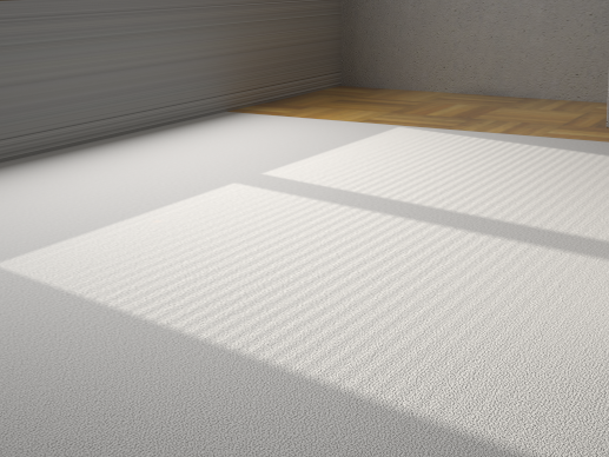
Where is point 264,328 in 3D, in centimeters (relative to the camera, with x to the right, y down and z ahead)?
(-9, 23, 247)

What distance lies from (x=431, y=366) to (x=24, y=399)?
32.2 inches

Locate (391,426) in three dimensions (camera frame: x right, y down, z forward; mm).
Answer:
(163, 366, 1946)

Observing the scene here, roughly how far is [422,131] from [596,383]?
3.18m

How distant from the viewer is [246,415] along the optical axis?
202cm

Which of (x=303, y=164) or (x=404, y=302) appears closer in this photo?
(x=404, y=302)

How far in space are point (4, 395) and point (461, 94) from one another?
484cm

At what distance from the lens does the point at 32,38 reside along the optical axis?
4.54 m

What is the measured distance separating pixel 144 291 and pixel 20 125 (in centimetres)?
204

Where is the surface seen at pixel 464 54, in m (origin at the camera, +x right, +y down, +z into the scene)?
(1.02, -1.11, 6.56)

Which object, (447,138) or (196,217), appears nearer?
(196,217)

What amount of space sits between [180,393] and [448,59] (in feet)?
15.9

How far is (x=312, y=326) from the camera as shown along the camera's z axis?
8.11ft

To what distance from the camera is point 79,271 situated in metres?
2.95

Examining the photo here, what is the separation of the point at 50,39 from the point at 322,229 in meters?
1.92

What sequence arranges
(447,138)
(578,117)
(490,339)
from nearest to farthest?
(490,339), (447,138), (578,117)

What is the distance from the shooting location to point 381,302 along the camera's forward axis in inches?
104

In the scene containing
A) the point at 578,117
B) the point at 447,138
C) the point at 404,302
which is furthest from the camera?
the point at 578,117

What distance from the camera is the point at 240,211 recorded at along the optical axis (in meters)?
3.59

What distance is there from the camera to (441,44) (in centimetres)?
662

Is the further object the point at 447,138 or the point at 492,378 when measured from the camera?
the point at 447,138

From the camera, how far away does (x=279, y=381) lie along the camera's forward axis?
2.17 m

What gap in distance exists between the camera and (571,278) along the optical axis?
9.16 ft
